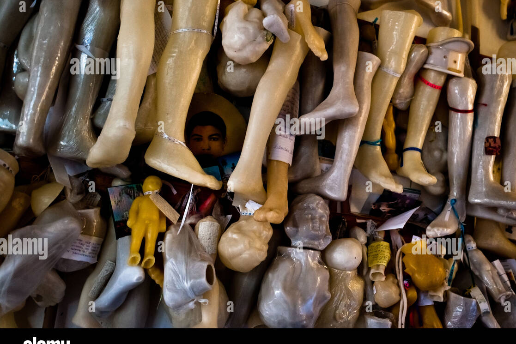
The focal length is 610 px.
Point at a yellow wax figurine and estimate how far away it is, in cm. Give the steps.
Pixel: (145, 224)
Edges: (142, 266), (151, 176)
Span in pixels = √((151 - 142)² + (266 - 176)²) = 90 px
True span ≈ 15.2 cm
Distance = focal length · true span / span in pixels = 610 · 15.2 / 90 = 103.0 cm
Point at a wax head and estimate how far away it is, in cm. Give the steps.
Pixel: (308, 222)
Edges: (304, 195), (312, 248)
Span in pixels = √((312 - 304)² + (248 - 195)²) = 54 px
True span ≈ 9.9 cm
Distance = focal length · true span / span in pixels = 610 · 9.9 / 54 = 111.8 cm
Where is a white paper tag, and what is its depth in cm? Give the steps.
Pixel: (284, 128)
Edges: (278, 160), (296, 81)
Span in pixels = √((296 - 278)² + (160 - 81)²) = 81 px
True span ≈ 15.3 cm
Distance = focal length · true span / span in pixels = 610 · 15.3 / 81 = 115.2 cm
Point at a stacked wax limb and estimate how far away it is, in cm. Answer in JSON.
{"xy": [131, 55], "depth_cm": 99.8}
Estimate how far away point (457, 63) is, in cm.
134.1
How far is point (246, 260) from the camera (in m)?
1.034
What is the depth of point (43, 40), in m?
0.990
